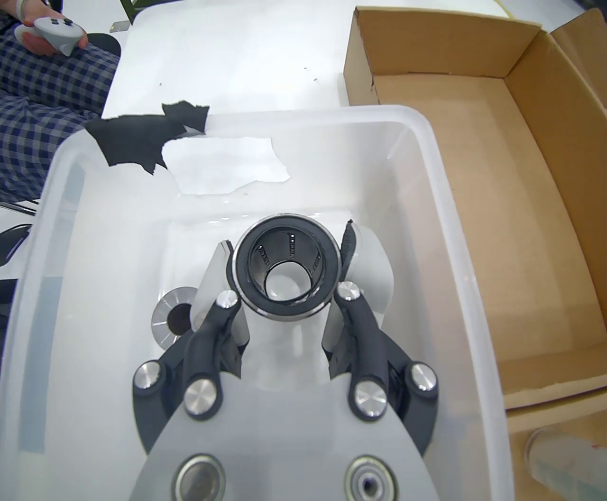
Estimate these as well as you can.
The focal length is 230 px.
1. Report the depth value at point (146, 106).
Estimated at 25.3 cm.
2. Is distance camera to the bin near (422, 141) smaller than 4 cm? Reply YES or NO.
NO
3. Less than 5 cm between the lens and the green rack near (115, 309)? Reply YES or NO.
I don't see a green rack.
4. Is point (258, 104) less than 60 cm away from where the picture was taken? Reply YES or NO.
YES
